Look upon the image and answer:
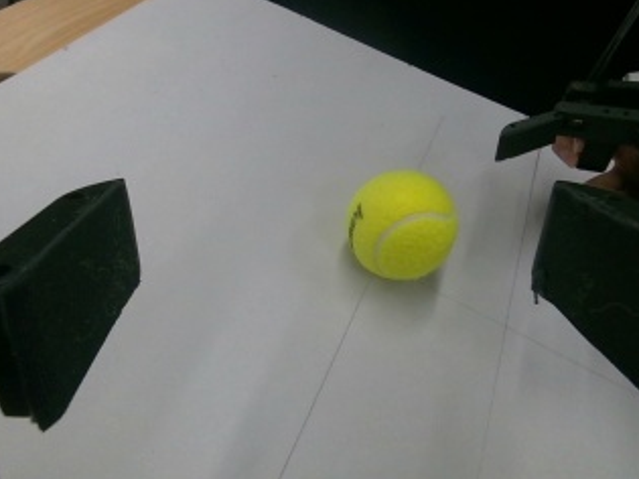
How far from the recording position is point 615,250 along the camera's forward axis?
0.247 ft

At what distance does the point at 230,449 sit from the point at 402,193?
16.0 cm

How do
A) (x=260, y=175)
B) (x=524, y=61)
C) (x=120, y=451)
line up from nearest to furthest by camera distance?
1. (x=120, y=451)
2. (x=260, y=175)
3. (x=524, y=61)

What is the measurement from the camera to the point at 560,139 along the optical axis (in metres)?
0.286

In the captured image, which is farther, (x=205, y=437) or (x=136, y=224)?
(x=136, y=224)

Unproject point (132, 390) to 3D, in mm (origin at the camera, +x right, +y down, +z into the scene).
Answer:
(-92, 74, 213)

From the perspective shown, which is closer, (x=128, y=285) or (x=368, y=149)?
(x=128, y=285)

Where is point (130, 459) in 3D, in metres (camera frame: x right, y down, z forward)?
(-0.086, 0.100, 0.196)

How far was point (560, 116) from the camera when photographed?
27.6 cm

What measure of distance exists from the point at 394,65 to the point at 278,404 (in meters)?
0.361

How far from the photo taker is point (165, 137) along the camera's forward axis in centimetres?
31.9

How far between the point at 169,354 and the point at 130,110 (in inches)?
7.70

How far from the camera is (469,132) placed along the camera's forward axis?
410mm

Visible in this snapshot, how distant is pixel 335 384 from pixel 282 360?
32 mm

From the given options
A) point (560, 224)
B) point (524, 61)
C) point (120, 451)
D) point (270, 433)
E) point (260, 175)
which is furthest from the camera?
point (524, 61)

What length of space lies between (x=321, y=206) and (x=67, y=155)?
0.572ft

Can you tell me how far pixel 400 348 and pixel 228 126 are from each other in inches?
8.19

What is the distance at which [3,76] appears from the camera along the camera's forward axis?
34.6 centimetres

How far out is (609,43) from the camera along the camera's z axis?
0.816 m

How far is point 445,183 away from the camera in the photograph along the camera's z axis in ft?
1.182

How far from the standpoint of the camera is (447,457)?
231 mm

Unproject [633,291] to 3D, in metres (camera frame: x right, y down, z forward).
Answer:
(0.051, 0.008, 0.073)

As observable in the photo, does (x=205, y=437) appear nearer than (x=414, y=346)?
Yes
